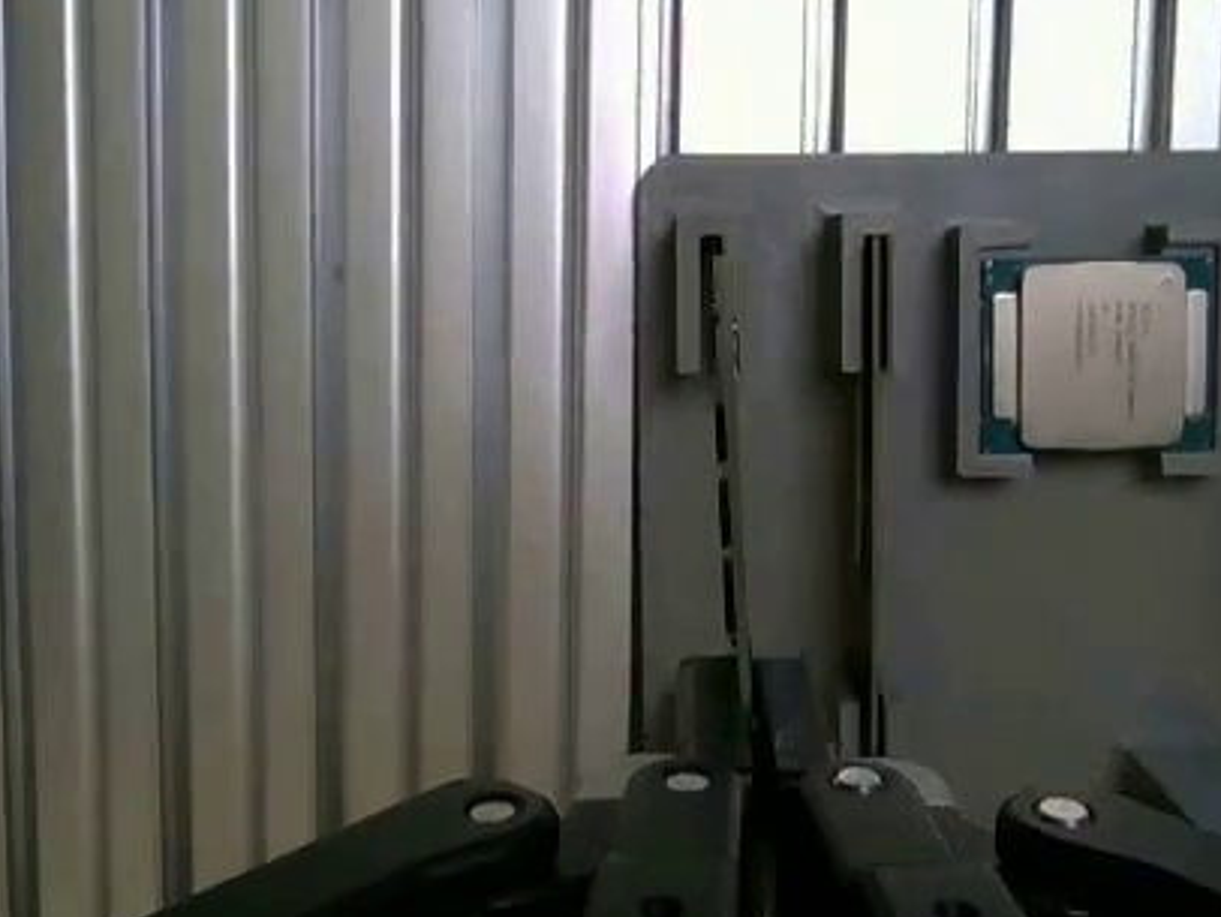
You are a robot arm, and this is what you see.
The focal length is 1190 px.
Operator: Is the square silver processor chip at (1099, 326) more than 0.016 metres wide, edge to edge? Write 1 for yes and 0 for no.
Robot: 1
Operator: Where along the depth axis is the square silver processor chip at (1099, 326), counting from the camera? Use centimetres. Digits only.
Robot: 27
